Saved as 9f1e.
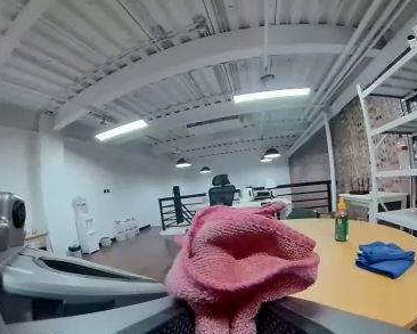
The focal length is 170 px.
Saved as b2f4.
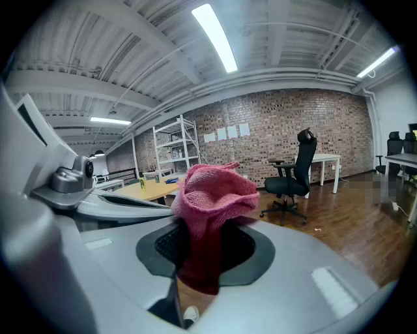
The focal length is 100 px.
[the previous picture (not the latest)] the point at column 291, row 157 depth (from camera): 17.1 ft
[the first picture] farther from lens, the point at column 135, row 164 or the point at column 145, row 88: the point at column 135, row 164
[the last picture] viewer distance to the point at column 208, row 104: 7.9 ft
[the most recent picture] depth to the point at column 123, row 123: 7.5 ft
